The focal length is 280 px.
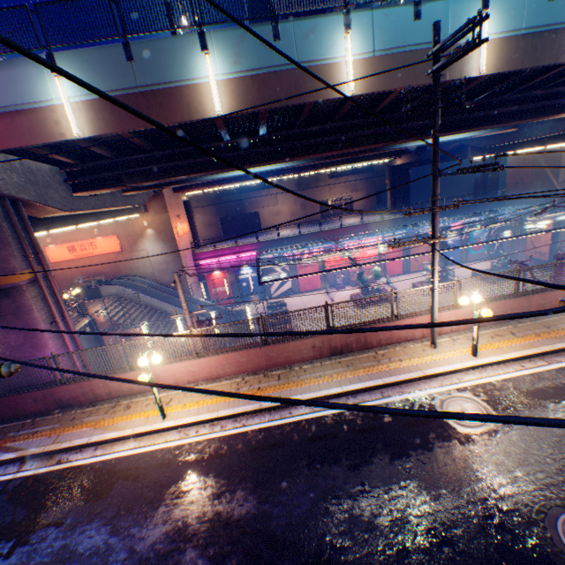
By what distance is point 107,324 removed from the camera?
20703mm

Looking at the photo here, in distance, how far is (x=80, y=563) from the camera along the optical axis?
593 cm

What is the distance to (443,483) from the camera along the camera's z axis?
629 centimetres

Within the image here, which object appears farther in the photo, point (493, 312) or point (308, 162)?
point (308, 162)

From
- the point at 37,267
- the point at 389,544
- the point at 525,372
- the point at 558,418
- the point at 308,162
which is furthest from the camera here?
the point at 308,162

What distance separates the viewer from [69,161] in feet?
41.1

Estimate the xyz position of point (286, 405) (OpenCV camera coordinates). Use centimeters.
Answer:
(13, 400, 918)

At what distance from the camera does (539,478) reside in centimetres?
608

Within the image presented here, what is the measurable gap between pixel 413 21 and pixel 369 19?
1601 mm

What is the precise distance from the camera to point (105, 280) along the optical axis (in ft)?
85.2

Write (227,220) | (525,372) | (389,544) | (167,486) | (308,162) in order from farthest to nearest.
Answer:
(227,220), (308,162), (525,372), (167,486), (389,544)

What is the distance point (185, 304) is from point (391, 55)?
12.4 meters

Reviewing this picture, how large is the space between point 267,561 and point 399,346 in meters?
7.92

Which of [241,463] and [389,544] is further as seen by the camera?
[241,463]

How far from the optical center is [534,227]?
70.4 ft

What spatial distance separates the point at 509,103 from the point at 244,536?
2079 centimetres

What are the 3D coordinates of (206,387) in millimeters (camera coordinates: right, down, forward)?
(-2855, 3911, 10562)

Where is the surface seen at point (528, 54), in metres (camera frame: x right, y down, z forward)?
(9.28, -8.61, 10.66)

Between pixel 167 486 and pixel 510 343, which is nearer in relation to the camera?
pixel 167 486

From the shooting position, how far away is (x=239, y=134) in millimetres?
13625

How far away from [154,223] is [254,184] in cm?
2809

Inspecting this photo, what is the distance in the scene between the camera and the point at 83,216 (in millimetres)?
16453

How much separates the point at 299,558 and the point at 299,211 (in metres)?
50.4
